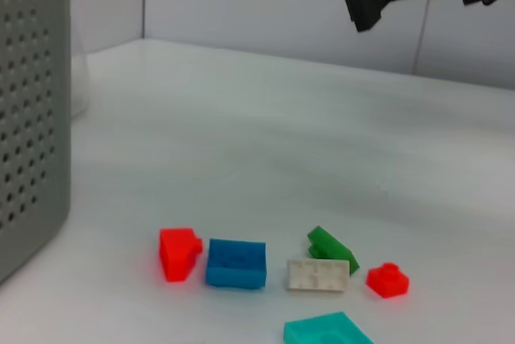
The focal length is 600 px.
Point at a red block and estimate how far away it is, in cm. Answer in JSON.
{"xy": [181, 245], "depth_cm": 33.0}
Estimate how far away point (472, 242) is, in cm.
38.7
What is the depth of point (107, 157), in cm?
47.7
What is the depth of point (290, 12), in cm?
83.9
